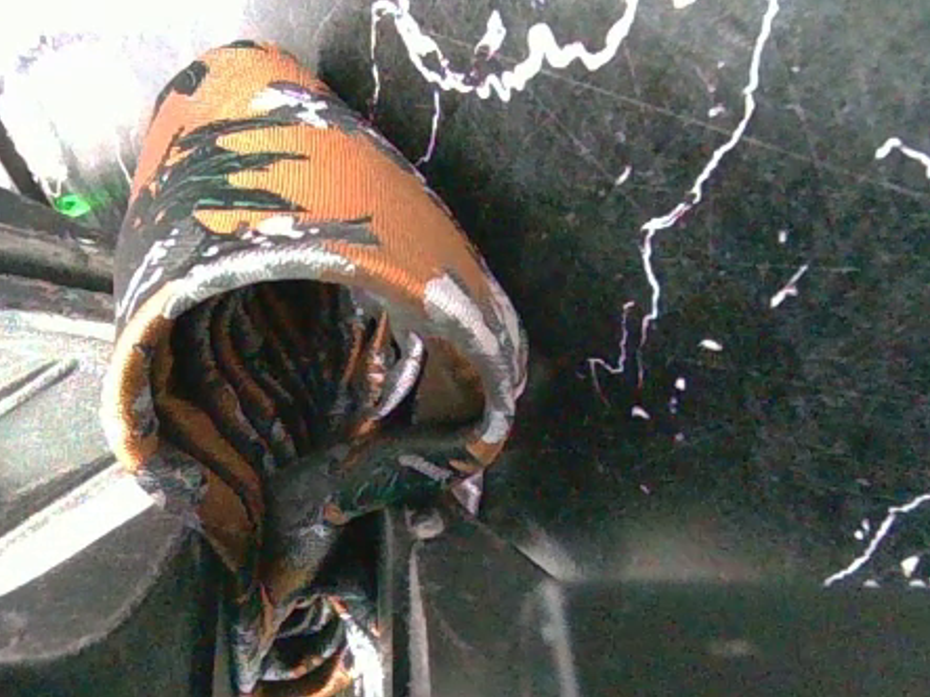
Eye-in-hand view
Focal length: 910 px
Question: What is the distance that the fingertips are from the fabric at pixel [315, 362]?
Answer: 29mm

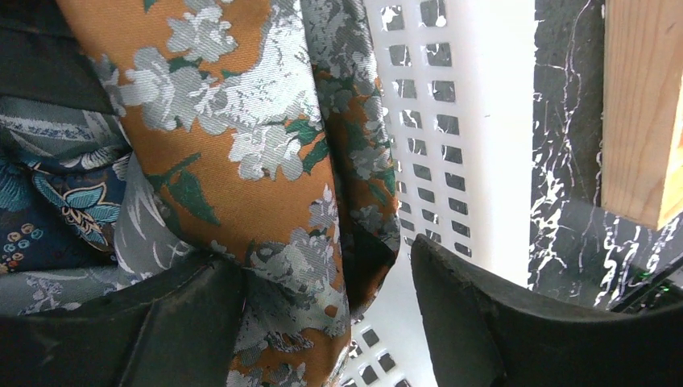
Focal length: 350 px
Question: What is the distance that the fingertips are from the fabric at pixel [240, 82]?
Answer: 79mm

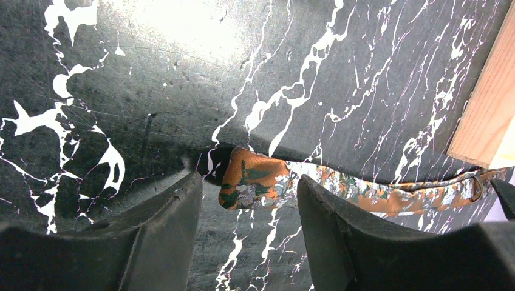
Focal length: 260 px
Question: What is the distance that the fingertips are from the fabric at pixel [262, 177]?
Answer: 11mm

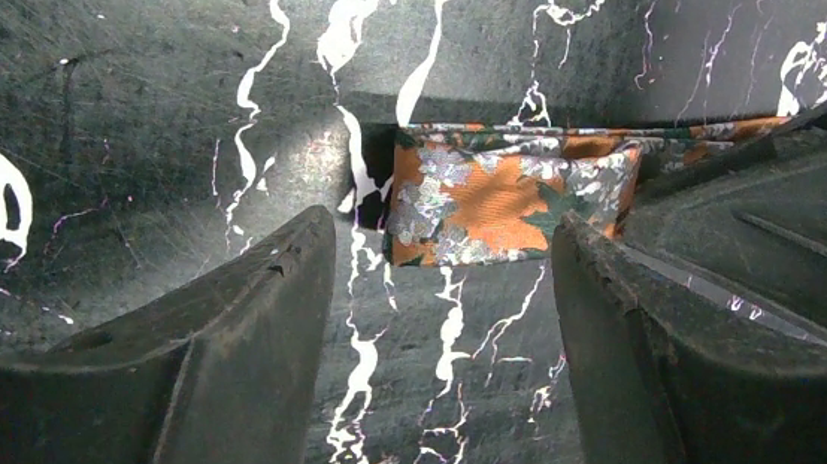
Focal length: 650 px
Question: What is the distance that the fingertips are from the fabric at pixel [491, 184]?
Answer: 31mm

